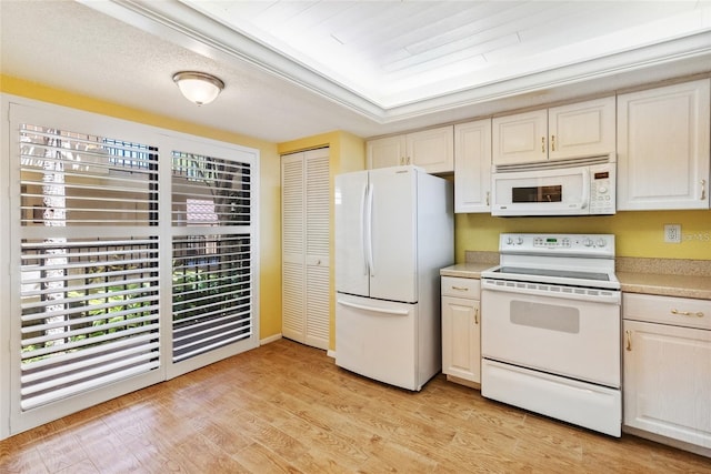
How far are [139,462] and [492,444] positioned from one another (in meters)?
2.05

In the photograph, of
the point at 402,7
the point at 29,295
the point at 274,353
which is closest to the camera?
the point at 402,7

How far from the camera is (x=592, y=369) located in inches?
83.0

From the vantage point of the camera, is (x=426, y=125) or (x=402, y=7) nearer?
(x=402, y=7)

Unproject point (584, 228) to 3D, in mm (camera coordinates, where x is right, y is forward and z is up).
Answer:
(1804, 2641, 70)

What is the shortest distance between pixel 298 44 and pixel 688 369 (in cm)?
304

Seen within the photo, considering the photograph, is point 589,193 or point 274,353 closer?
point 589,193

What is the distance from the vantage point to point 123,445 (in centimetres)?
203

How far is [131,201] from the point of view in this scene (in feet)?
8.75

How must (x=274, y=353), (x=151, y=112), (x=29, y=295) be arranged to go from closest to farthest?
(x=29, y=295)
(x=151, y=112)
(x=274, y=353)

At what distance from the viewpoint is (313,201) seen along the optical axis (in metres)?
3.55

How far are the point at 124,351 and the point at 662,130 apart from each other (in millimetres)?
4104

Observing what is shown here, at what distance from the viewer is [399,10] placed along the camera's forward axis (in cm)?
184

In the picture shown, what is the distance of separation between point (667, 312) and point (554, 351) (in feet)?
2.12

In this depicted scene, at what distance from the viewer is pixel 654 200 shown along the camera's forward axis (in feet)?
7.23

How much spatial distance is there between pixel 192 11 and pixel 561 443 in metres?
3.11

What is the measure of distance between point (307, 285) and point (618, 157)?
2896mm

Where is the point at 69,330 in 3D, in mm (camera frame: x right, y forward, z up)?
(-1997, 2344, -651)

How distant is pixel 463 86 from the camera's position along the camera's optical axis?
2.63 m

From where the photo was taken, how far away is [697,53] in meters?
1.82

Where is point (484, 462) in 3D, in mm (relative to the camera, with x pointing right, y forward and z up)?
(723, 1876, -1260)

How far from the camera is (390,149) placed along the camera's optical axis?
3.37m

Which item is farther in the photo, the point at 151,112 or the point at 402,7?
the point at 151,112
